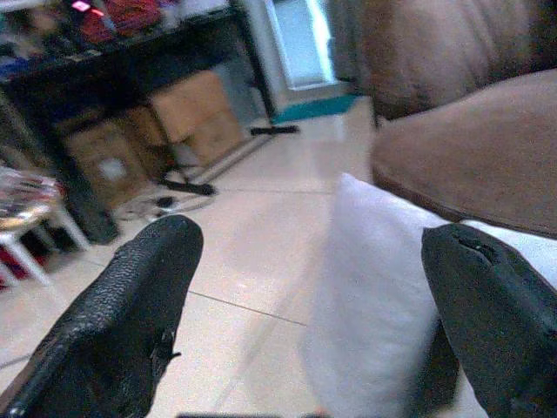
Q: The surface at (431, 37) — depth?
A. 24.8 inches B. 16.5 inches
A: A. 24.8 inches
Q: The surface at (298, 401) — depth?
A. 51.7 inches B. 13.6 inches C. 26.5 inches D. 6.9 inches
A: C. 26.5 inches
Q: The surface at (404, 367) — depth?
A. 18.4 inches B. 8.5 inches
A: A. 18.4 inches
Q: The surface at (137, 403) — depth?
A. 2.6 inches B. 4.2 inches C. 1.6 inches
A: A. 2.6 inches
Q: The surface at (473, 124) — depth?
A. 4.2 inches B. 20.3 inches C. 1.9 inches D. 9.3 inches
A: B. 20.3 inches
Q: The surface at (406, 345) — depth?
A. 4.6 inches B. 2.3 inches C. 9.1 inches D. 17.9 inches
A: D. 17.9 inches
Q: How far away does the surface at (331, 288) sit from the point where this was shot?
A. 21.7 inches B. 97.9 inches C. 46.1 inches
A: A. 21.7 inches
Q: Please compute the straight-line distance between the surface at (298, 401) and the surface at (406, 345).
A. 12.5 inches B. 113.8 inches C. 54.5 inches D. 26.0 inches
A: A. 12.5 inches
